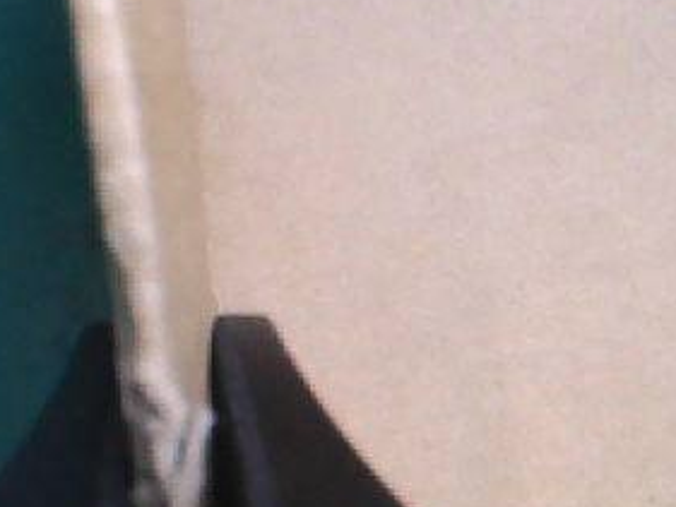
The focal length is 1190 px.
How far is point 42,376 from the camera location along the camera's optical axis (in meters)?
0.191

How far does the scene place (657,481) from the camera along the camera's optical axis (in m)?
0.214

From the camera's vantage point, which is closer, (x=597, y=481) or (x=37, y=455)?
(x=37, y=455)

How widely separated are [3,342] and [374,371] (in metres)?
0.059

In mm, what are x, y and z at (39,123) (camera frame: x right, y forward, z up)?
(-45, 178, 19)

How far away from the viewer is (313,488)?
87 mm

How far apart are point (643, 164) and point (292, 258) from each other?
0.057 meters

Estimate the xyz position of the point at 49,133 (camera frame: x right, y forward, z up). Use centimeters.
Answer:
(-4.4, 17.8, 1.8)

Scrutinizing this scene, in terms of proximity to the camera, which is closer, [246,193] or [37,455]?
[37,455]

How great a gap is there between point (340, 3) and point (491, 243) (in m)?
0.046

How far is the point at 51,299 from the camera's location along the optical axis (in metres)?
0.187

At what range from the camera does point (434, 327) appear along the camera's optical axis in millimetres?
195

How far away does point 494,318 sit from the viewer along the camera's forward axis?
0.647ft

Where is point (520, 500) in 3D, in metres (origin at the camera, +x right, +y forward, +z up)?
(0.029, 0.209, -0.040)

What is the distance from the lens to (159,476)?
89 millimetres

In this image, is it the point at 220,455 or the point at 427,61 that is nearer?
the point at 220,455

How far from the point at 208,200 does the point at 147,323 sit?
0.303 feet

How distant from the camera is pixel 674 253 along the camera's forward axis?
0.660 feet

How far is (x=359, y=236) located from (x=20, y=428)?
6.3 centimetres

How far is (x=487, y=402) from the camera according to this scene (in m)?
0.201

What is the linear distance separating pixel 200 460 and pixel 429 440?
0.111 m
